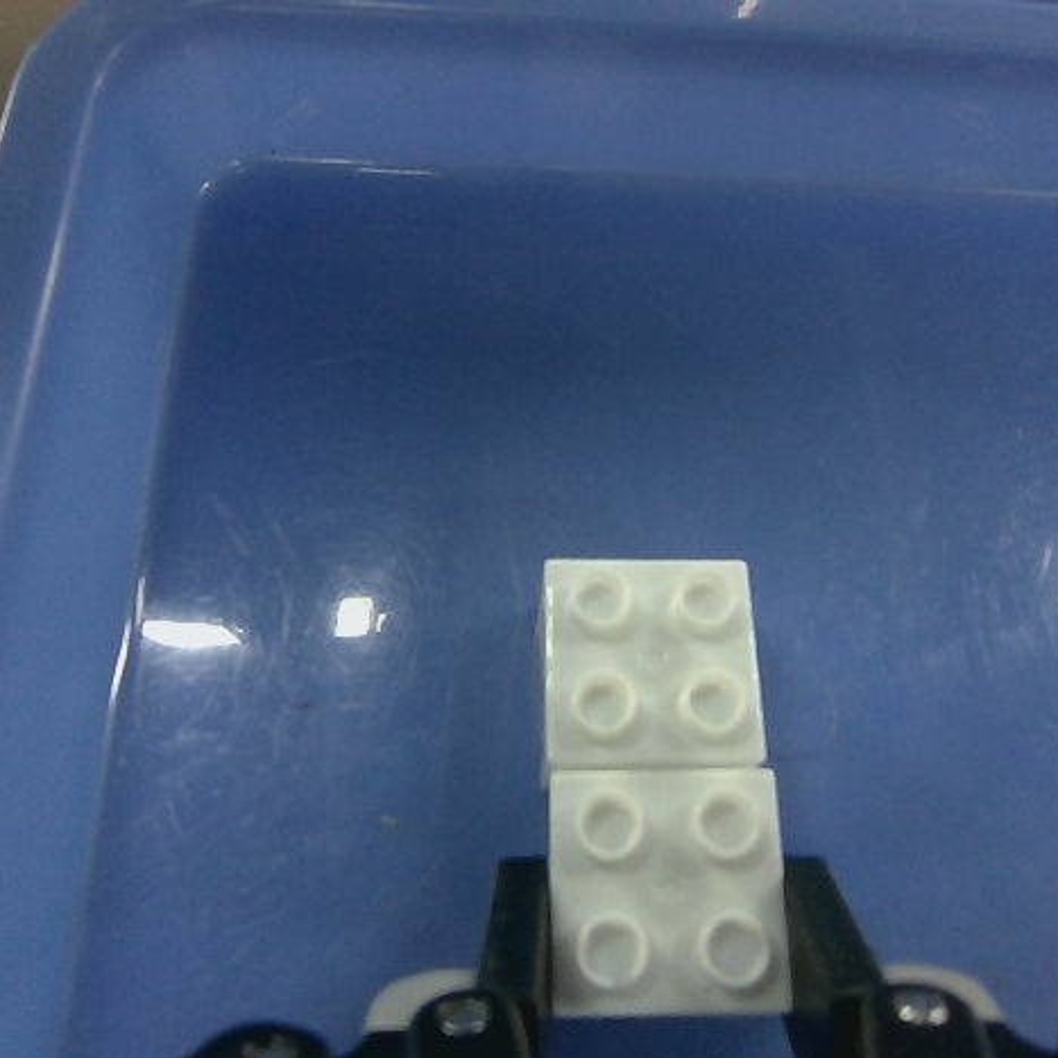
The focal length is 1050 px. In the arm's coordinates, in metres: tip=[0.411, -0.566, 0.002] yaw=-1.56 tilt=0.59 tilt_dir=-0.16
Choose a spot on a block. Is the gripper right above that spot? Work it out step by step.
Block: pixel (667, 923)
Spot straight below the gripper: (662, 922)
Gap right in the picture ≈ -0.002 m
Gap up in the picture ≈ -0.002 m
Picture right, in the arm's axes = (cos(yaw), sin(yaw)) = (cos(-1.56), sin(-1.56)) = (0.011, -1.000)
Picture up, in the arm's axes = (-sin(yaw), cos(yaw)) = (1.000, 0.011)
Move = gap right × picture right + gap up × picture up = -0.002 × (0.011, -1.000) + (-0.002) × (1.000, 0.011) = (-0.002, 0.002) m
New position = tip + move = (0.411, -0.566) + (-0.002, 0.002) = (0.409, -0.564) m
Distance to move = √((-0.002)² + 0.002²) = 0.003 m
Lined up (within 0.02 m)? 0.003 < 0.02, so yes
